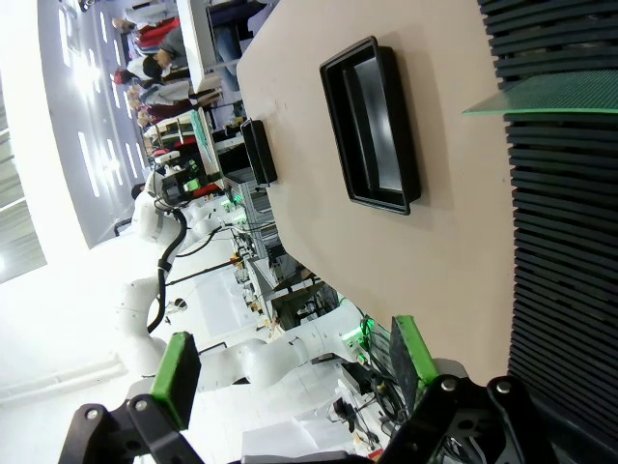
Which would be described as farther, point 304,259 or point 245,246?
point 245,246

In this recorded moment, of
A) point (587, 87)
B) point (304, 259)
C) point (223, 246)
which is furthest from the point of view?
point (223, 246)

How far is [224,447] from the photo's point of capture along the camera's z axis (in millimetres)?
2796

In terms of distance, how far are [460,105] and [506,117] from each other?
69mm

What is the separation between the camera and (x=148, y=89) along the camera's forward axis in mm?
4265

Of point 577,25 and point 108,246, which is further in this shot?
point 108,246

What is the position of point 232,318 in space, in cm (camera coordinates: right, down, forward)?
(-61.7, 62.7, 268.7)

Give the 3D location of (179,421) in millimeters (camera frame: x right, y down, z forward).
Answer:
(-43, 60, 99)

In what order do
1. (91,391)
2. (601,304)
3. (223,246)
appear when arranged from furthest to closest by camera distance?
(91,391) → (223,246) → (601,304)

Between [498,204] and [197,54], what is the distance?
1.83 meters

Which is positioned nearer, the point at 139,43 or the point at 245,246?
the point at 245,246

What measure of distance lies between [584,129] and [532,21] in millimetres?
74

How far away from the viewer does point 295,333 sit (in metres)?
1.02

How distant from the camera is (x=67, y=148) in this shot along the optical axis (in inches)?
134.85

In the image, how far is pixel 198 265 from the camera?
3084mm

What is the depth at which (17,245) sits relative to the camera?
10.340 ft

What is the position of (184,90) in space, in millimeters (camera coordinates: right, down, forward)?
(-1813, -2155, 4548)

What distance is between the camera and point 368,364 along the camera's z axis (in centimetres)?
103.5

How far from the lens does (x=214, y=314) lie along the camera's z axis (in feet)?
8.87

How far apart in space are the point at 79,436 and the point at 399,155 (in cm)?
34.6

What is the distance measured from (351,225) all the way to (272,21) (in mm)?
415

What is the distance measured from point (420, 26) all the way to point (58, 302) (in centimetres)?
450.3

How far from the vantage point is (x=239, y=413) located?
3.17 metres
